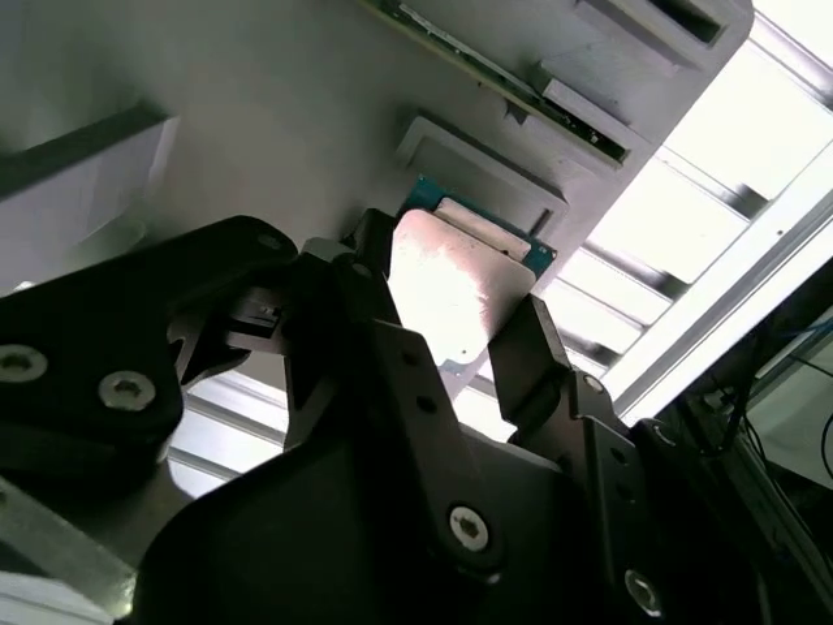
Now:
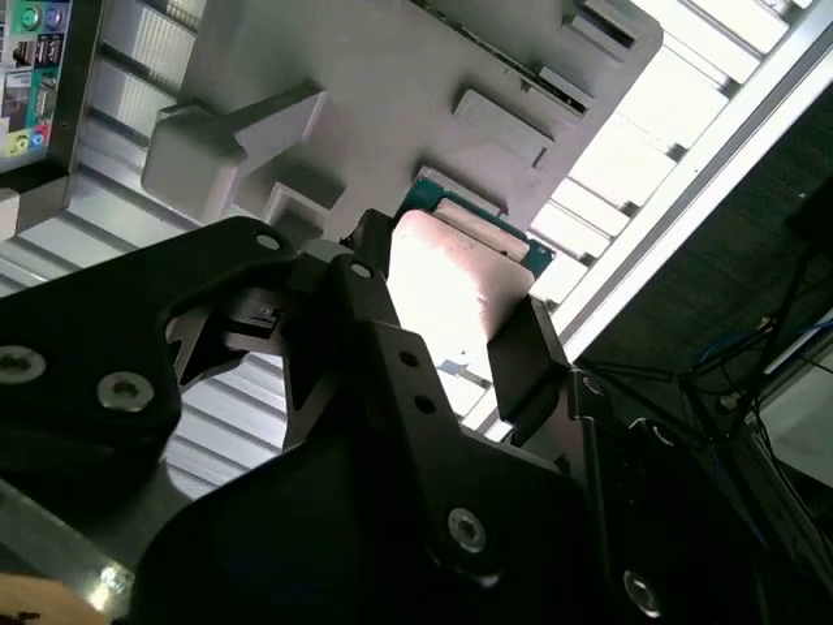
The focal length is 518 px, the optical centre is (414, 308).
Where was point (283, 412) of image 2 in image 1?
hidden
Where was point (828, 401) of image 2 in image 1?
[816, 399]
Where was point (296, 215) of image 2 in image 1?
hidden
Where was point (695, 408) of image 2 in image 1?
[682, 413]
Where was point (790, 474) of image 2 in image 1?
[774, 470]
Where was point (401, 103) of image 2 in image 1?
[306, 135]
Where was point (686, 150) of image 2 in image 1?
[766, 203]
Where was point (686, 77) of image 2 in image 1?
[781, 88]
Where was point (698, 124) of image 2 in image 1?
[790, 163]
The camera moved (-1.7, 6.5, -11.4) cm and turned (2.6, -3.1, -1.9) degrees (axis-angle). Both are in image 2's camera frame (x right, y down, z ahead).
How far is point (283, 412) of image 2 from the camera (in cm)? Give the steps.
Match in image 1: hidden, so can't triangulate
Depth ~ 42.2 cm
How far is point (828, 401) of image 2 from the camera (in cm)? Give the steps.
Match in image 1: (816, 399)
Lens distortion: small
With the camera's turn undone = (816, 399) rotated by (-2.6, 3.1, 1.9) degrees = (863, 443)
Parallax in y = 443 - 401 = 42 px
Pixels from centre = 443 - 308 = 135 px
Depth = (focal length * move down - pixels from centre * move ahead) / parallax = (518 * 6.5 - 135 * (-11.4)) / 42 = (3367 - (-1539)) / 42 = 4906 / 42 = 116.8 cm
